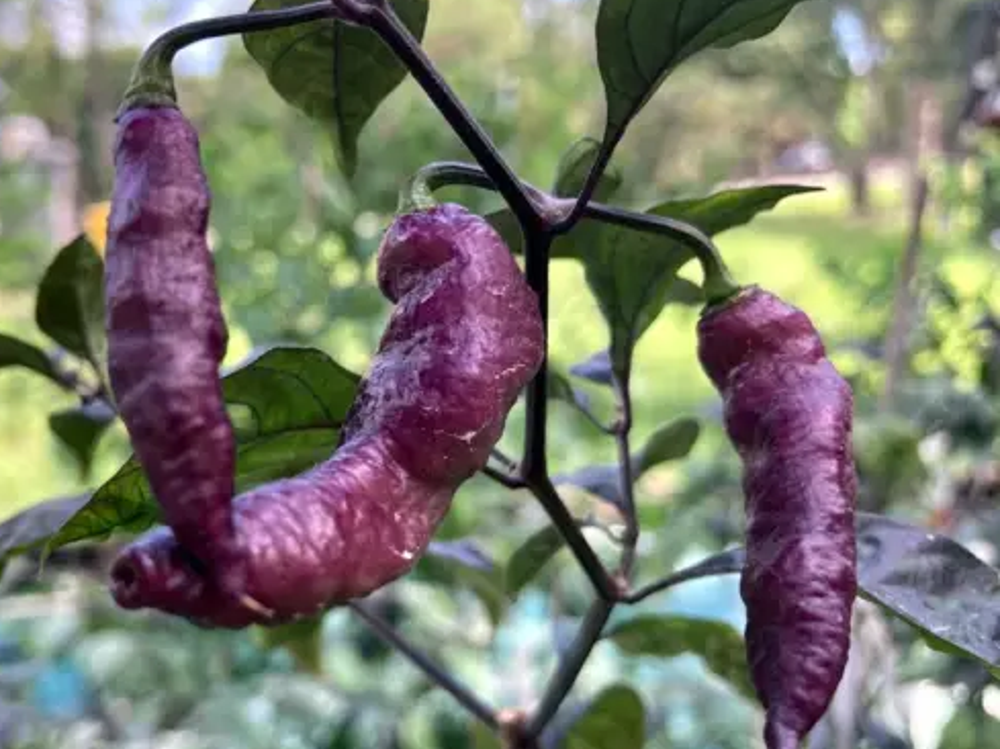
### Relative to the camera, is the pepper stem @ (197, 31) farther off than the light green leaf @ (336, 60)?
no

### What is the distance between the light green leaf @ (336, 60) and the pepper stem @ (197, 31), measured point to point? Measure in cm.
7.6 cm

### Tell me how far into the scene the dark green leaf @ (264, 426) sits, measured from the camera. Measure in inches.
13.1 in

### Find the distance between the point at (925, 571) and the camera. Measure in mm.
329 mm

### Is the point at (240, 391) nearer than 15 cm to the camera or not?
no

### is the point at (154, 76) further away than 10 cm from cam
yes

